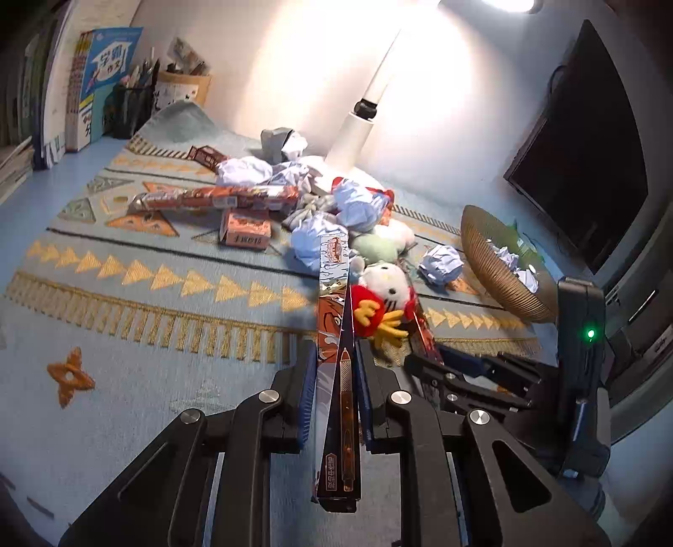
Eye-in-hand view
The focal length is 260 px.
Question: The spot at (x=129, y=315) closer than 340 mm to the lens? Return a boolean.
Answer: True

Question: Q: distance between the spot at (x=173, y=375) and the long pen box located at (x=337, y=337)?
Answer: Approximately 108 mm

Question: In this picture, how far from the camera is the spot at (x=156, y=91)?
Answer: Approximately 250 mm

Question: Of the two, the spot at (x=181, y=88) and the long pen box located at (x=337, y=337), which one is farther back?
Answer: The spot at (x=181, y=88)

Question: How far is the spot at (x=173, y=375) from me, looking through this camera?
Answer: Approximately 132 mm

Question: The spot at (x=346, y=498) and the spot at (x=280, y=492): which of them is farther from the lens?
Answer: The spot at (x=280, y=492)

